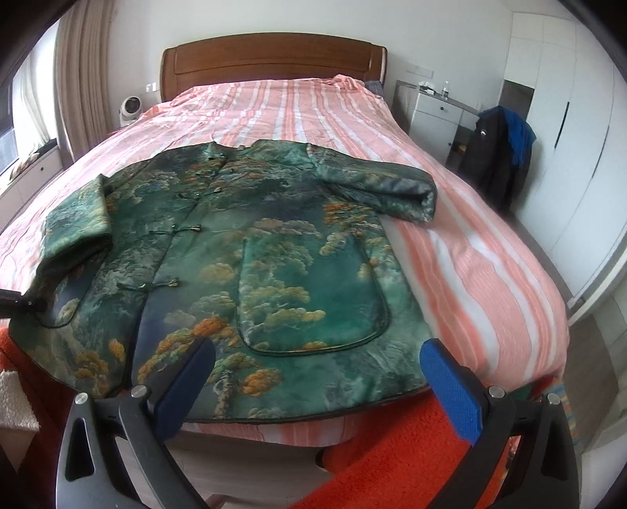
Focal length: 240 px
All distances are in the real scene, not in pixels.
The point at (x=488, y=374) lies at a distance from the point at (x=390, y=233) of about 245mm.
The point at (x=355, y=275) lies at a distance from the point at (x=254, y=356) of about 127mm.
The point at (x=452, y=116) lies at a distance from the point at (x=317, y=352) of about 2114mm.
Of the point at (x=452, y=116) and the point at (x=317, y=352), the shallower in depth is the point at (x=317, y=352).
